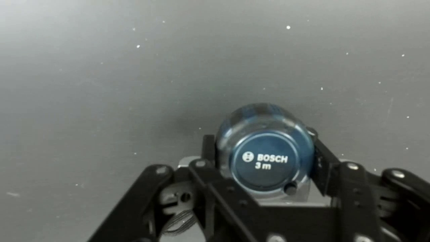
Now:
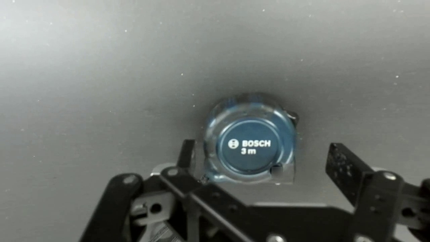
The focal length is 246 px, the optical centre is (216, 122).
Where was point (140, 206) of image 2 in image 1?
on the gripper
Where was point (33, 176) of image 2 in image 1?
out of view
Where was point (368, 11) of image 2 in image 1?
out of view
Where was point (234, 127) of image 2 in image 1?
moved
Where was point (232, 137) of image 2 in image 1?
moved
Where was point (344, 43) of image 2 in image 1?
out of view
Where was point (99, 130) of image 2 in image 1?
out of view
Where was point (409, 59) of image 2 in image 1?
out of view
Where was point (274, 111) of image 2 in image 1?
moved
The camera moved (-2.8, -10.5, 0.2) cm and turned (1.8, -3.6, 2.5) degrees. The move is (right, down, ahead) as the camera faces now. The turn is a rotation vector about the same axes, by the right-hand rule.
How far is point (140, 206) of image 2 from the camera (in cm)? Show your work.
Same point in image 1: it moves with the camera, so can't triangulate
Depth ≈ 10.8 cm
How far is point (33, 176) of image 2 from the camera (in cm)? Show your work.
Same point in image 1: out of view, so can't triangulate
Depth ≈ 20.4 cm
